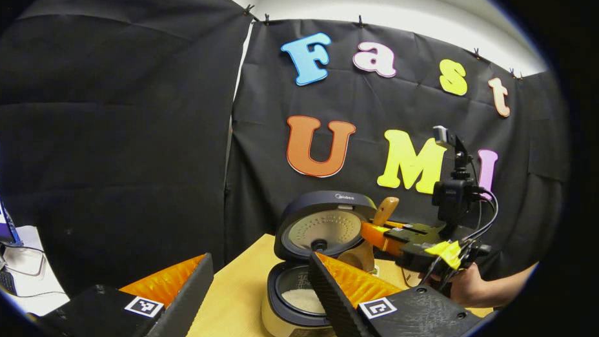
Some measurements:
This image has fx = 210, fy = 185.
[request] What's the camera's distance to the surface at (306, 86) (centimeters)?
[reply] about 94.9 centimeters
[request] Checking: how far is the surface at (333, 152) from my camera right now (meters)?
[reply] about 0.928 meters
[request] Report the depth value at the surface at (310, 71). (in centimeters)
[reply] about 93.5 centimeters
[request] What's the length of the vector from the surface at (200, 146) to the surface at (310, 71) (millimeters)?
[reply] about 676 millimeters
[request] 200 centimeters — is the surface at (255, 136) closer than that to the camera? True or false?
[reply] true
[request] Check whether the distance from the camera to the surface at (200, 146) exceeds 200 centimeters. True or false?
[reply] false
